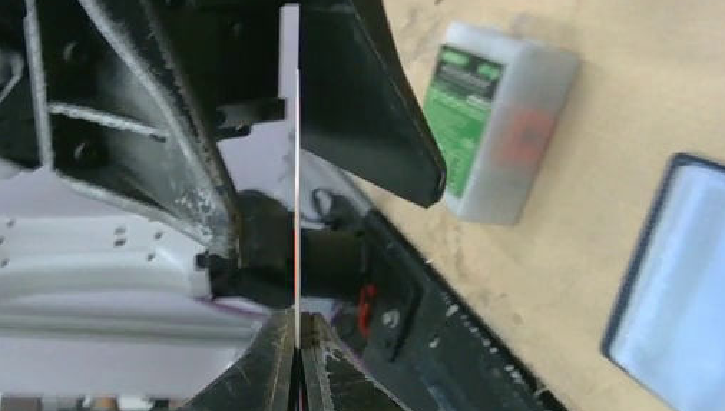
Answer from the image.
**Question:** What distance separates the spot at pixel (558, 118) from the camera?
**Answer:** 0.364 metres

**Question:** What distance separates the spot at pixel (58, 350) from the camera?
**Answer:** 0.787 metres

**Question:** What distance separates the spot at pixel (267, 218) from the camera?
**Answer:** 0.498 metres

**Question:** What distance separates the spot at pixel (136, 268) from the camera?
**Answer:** 0.458 metres

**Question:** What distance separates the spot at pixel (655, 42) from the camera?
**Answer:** 0.310 metres

